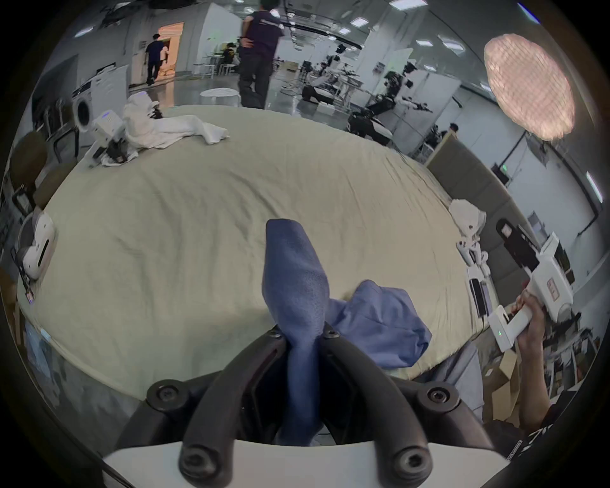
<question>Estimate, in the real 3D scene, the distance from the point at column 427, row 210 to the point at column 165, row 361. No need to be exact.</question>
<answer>roughly 95 centimetres</answer>
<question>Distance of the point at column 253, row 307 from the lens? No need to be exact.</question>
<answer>roughly 27 centimetres</answer>
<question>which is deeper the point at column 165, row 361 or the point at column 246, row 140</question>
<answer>the point at column 246, row 140</answer>
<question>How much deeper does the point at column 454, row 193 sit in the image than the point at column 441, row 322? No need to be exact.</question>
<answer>roughly 52 centimetres</answer>
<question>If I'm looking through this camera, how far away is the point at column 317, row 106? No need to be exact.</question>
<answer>roughly 293 centimetres</answer>
